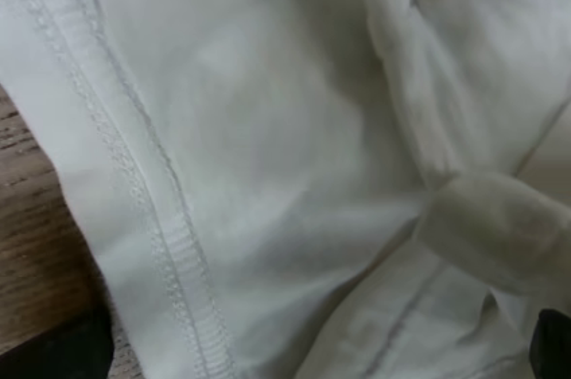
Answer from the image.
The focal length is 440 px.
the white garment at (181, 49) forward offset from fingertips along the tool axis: 2.0 centimetres
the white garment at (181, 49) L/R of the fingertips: Left
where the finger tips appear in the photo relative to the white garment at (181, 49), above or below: Below
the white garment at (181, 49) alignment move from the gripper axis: Left: 2.8 centimetres, up: 5.7 centimetres
